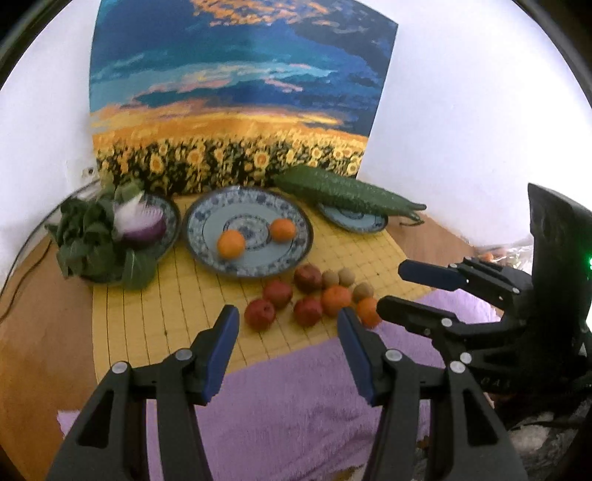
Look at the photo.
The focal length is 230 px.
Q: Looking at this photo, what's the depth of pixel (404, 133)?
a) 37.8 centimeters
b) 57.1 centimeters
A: a) 37.8 centimeters
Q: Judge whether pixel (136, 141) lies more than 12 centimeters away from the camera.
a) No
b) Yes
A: b) Yes
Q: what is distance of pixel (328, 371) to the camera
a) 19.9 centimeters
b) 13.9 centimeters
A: a) 19.9 centimeters
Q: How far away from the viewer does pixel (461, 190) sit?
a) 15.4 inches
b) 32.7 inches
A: a) 15.4 inches
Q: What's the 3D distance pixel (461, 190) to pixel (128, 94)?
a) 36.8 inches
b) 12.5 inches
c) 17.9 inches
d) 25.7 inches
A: d) 25.7 inches
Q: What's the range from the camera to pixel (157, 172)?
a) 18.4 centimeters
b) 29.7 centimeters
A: b) 29.7 centimeters
